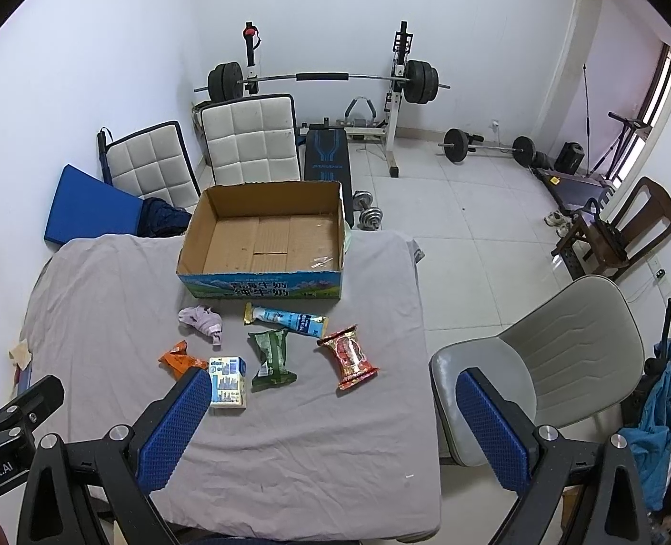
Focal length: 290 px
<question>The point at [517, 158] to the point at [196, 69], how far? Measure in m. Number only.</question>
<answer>2.81</answer>
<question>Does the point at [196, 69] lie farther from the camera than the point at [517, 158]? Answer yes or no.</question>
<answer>No</answer>
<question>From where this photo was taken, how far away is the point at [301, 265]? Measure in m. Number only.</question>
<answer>0.63</answer>
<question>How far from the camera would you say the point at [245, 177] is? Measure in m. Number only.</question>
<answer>1.21</answer>
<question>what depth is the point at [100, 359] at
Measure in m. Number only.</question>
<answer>0.48</answer>
